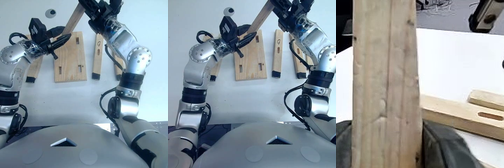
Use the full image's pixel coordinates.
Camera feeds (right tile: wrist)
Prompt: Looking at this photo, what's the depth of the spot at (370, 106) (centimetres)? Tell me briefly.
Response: I'd estimate 9.3 centimetres.

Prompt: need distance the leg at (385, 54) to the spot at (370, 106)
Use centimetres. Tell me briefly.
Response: I get 2.3 centimetres.

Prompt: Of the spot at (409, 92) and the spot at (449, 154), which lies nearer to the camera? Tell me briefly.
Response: That would be the spot at (449, 154).

